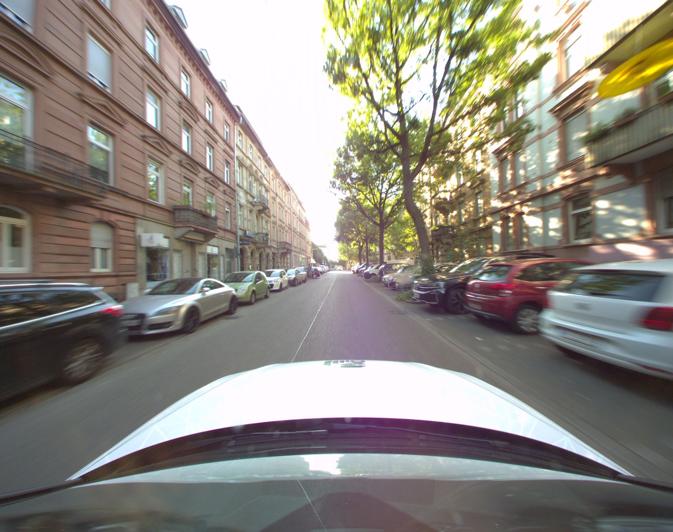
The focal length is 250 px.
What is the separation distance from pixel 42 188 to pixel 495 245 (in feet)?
70.6

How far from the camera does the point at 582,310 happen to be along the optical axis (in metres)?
3.25

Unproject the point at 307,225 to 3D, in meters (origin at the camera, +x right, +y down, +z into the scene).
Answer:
(-9.36, -10.82, 70.43)

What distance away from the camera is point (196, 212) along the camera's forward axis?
14797 millimetres

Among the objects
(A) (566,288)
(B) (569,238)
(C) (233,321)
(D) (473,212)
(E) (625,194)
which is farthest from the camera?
(D) (473,212)

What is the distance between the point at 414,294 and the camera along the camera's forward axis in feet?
27.7

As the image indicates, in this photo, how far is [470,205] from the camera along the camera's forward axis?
67.1 feet

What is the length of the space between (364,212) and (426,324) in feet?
69.5

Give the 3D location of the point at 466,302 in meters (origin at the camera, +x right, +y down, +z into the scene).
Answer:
(3.12, 0.93, 6.28)

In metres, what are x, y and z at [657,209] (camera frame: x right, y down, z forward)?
(10.82, -1.85, 8.60)

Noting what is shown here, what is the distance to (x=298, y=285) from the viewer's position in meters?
21.7

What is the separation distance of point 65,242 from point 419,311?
12.1 meters

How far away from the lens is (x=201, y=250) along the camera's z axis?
16.7m

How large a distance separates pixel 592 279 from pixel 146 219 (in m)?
15.5

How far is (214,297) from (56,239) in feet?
19.1

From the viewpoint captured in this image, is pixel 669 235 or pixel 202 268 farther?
pixel 202 268

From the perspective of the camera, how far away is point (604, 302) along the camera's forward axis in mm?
3030

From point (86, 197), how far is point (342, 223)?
2925cm

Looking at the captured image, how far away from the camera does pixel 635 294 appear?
9.19ft

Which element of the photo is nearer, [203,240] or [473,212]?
[203,240]

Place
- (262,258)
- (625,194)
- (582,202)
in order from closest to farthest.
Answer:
(625,194) → (582,202) → (262,258)

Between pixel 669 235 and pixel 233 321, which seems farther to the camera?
pixel 669 235

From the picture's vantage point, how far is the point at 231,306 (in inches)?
344
